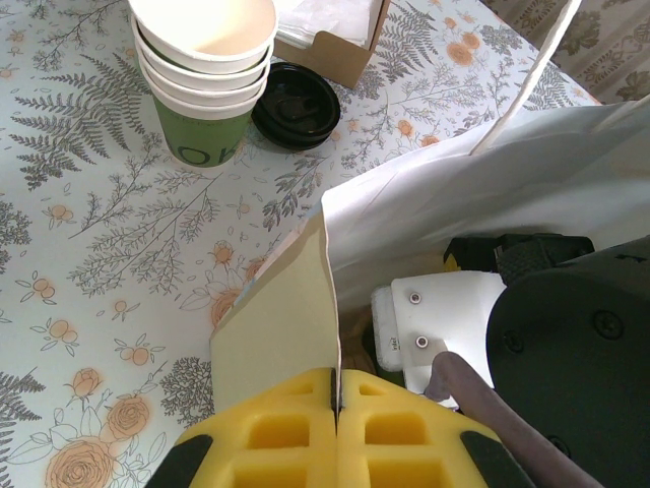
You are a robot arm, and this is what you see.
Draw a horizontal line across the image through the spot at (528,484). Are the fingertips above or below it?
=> The fingertips appear above the spot at (528,484) in the image.
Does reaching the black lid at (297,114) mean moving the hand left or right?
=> Left for the black lid at (297,114).
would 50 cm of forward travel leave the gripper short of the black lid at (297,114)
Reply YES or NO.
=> NO
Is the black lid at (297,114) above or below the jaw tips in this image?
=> The black lid at (297,114) appears above the jaw tips in the image.
